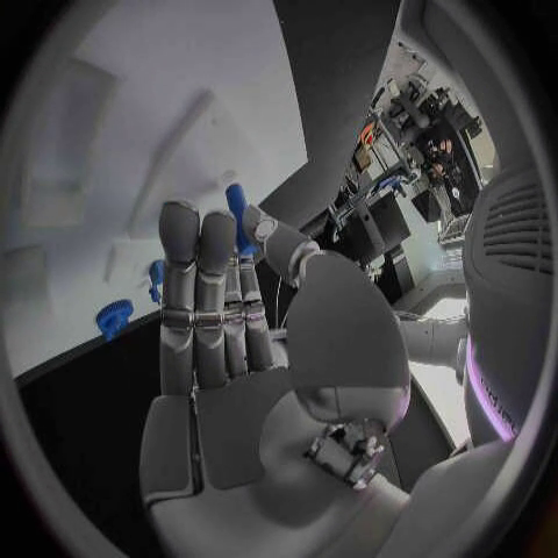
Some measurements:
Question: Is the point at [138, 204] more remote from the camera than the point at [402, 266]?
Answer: No

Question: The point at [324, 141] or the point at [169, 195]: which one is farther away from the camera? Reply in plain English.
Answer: The point at [324, 141] sits farther back.

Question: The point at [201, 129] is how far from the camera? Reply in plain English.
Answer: Maybe 75mm.

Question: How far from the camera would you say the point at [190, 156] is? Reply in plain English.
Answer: 85mm, roughly.

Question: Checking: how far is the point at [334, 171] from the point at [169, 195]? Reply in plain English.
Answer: roughly 314mm

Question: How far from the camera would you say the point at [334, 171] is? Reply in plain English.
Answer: 291mm.

